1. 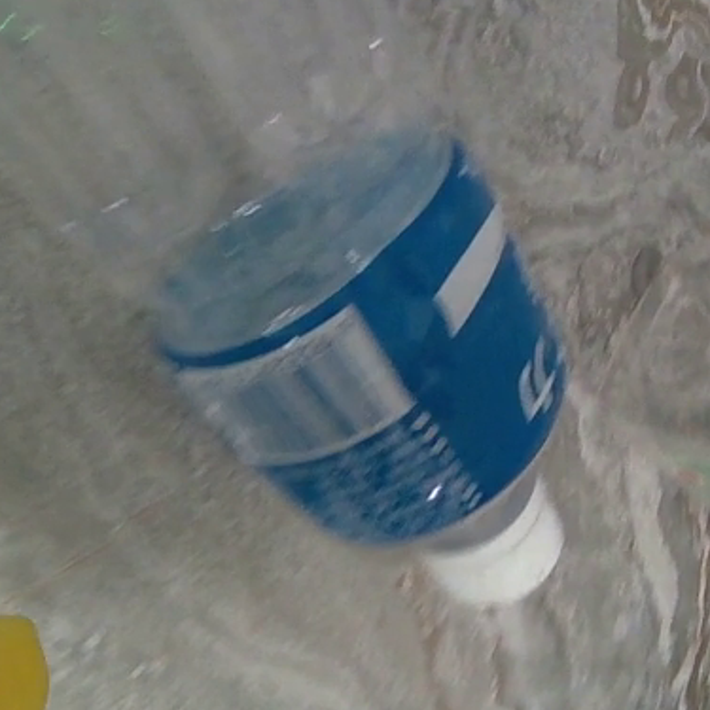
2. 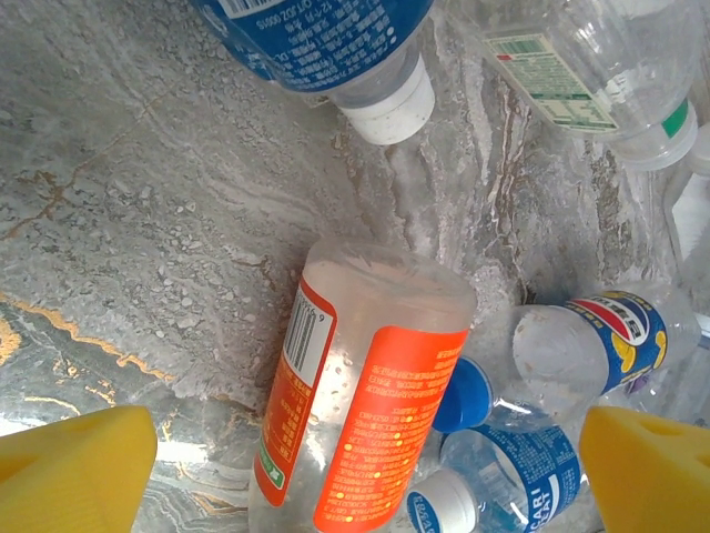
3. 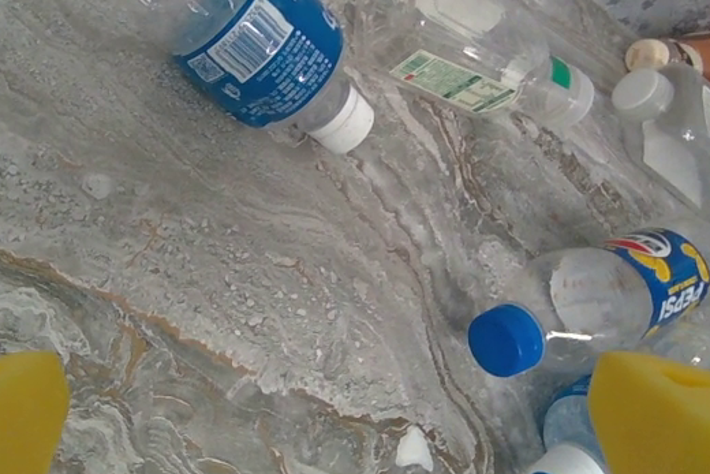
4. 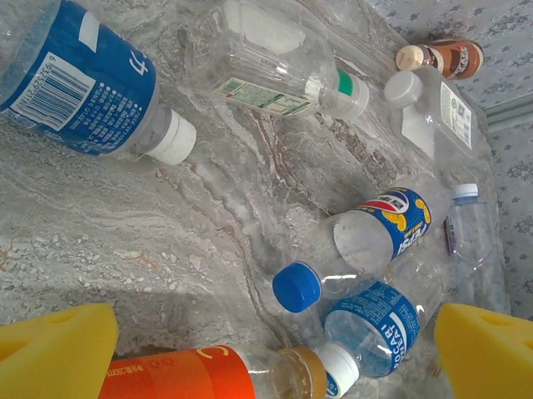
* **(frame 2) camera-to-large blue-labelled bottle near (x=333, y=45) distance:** 3.7 inches.
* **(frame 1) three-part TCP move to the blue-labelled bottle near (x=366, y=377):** Left by 0.2 inches, up by 1.1 inches, forward by 0.9 inches.
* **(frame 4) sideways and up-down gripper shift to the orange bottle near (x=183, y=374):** Left by 1.6 inches, down by 2.6 inches.
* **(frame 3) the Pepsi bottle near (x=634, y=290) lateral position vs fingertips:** Right by 6.2 inches.
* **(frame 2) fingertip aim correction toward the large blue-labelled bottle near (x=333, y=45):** Left by 0.3 inches, up by 2.9 inches.
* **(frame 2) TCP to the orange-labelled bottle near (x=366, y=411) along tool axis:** 1.1 inches.
